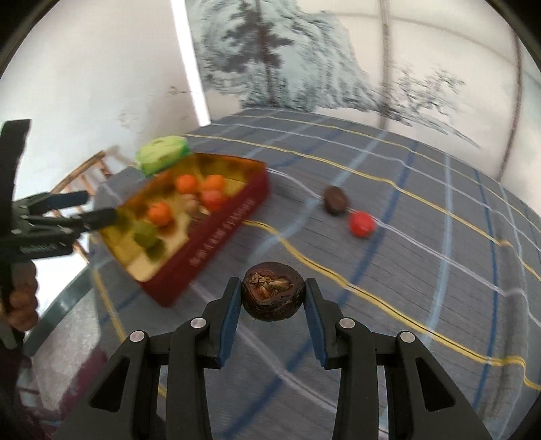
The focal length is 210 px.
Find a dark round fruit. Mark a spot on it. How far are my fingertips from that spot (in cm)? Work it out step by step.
Where the fingertips would meet: at (272, 286), depth ≈ 12.9 cm
Dark round fruit: at (272, 295), depth ≈ 11.0 cm
Forward = object depth - fingertip depth = 11.0 - 12.9 = -1.9 cm
Right of the fingertips ≈ 0.0 cm
Down from the fingertips ≈ 0.0 cm
Straight-line distance = √(forward² + right² + down²) = √((-1.9)² + 0.0² + 0.0²) = 1.9 cm
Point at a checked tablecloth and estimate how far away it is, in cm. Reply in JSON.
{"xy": [422, 244], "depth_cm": 22.4}
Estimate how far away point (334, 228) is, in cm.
25.9
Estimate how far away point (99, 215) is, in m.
0.139
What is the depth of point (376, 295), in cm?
18.7
